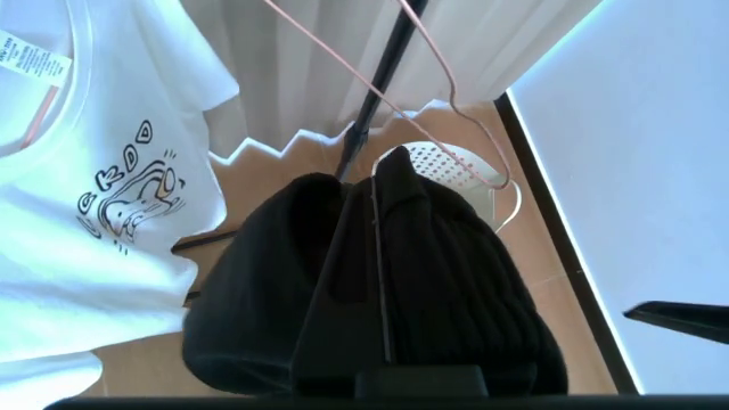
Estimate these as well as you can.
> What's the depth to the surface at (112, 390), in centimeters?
That's 108.3 cm.
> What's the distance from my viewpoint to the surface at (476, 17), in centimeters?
About 106.0 cm from the camera.
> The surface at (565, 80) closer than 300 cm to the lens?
Yes
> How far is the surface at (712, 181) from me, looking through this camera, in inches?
Its depth is about 39.2 in.
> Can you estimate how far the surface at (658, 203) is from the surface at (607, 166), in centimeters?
19.7 cm or so.
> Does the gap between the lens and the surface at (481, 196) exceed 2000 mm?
No
